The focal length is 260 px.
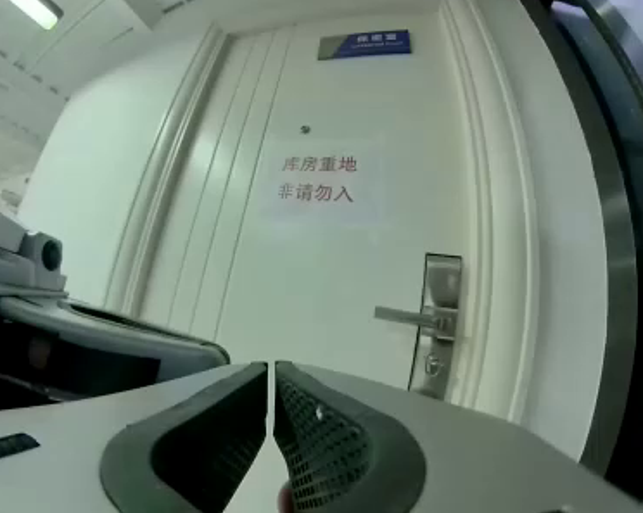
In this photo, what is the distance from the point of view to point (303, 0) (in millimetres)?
607

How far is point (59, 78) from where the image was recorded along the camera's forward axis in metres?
0.918

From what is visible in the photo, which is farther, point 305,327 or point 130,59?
point 130,59

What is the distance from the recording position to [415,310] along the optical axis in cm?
45.5

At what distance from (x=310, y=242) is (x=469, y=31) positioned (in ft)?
2.115

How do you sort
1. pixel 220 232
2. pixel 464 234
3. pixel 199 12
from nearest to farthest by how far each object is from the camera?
pixel 464 234 → pixel 220 232 → pixel 199 12

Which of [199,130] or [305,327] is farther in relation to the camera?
[199,130]

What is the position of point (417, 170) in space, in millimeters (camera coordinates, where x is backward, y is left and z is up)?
(-502, -193, 167)

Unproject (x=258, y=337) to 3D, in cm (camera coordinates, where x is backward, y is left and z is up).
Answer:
(-49.2, 11.9, -16.1)

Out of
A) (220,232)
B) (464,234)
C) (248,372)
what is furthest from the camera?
(220,232)

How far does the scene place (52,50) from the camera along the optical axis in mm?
759

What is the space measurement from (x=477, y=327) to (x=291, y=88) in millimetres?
664

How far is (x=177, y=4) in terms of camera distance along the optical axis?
0.769 metres

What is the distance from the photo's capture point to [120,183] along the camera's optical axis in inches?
23.55

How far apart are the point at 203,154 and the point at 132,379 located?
2.140 ft

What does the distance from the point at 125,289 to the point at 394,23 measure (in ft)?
3.425

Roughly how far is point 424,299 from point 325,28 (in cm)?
78.3

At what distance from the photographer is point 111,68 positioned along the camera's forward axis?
2.678 feet

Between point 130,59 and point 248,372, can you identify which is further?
point 130,59

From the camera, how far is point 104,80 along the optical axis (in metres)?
0.801

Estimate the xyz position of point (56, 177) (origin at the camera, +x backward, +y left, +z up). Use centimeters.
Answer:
(-71.3, 109.6, 32.7)

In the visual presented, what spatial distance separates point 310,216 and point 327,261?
0.323 ft

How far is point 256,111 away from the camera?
1.981 ft
